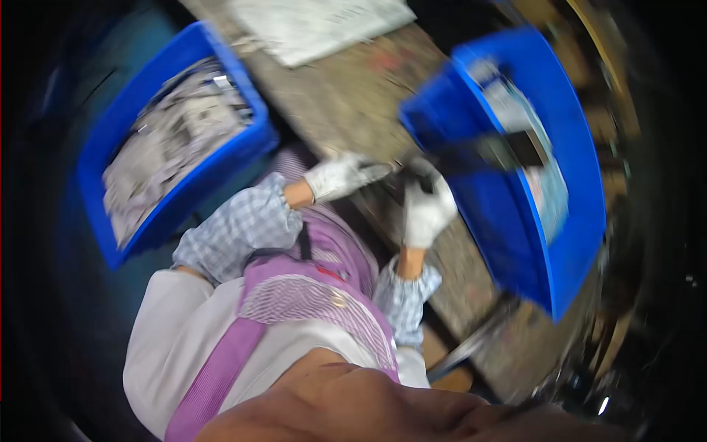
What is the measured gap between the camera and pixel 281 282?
26.4cm

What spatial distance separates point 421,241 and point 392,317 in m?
0.17

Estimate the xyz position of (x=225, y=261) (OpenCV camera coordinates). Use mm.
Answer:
(-190, 47, 288)

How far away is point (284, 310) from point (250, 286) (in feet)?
0.18

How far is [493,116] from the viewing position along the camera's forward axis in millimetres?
201

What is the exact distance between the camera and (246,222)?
0.949 ft

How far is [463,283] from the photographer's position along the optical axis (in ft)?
1.56

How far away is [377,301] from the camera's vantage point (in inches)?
15.28

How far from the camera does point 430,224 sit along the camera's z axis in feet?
0.92

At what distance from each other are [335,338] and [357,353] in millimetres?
33

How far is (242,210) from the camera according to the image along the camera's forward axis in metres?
0.29

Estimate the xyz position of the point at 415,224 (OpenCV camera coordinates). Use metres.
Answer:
(0.075, -0.005, 0.286)

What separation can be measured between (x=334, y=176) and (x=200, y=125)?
36.3 cm

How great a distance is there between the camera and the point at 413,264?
0.32 m

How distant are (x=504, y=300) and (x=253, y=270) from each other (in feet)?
2.02

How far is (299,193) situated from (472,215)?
338 mm

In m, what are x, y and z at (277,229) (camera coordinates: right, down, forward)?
(-0.103, 0.000, 0.285)

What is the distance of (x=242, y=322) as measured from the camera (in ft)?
0.64
